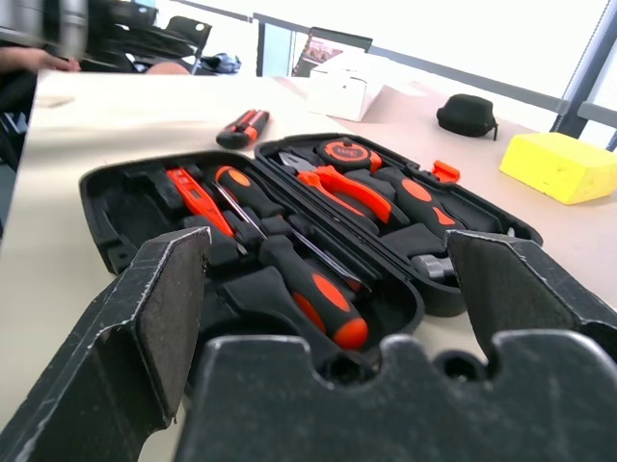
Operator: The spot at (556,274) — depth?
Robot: 67 millimeters.
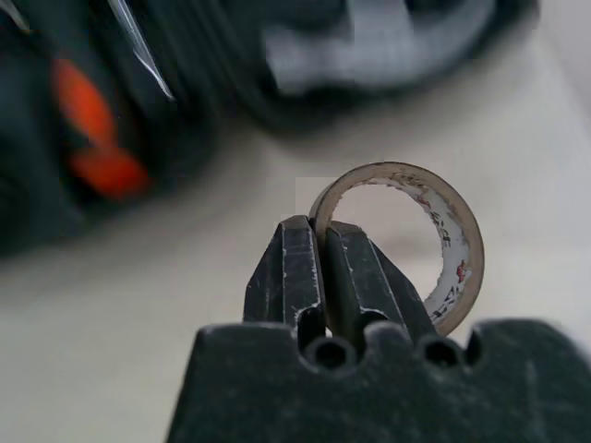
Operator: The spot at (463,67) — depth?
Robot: 176 millimeters.
